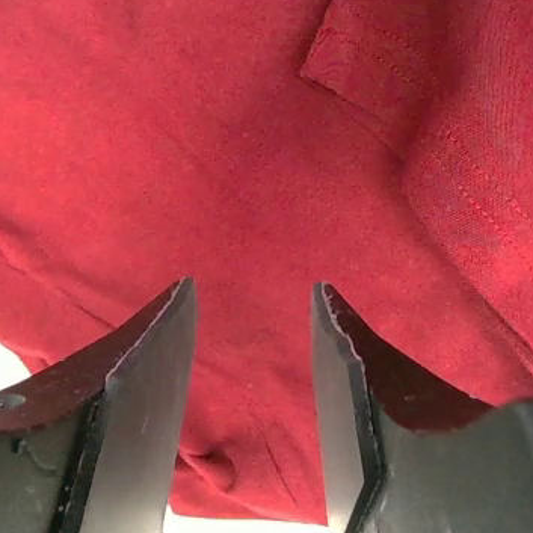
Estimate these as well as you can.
> Relative to my gripper, is the maroon cloth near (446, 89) on the left or the right?
right
> Is the maroon cloth still farther away than 3 centimeters along the line the tool tip is pointing?
yes
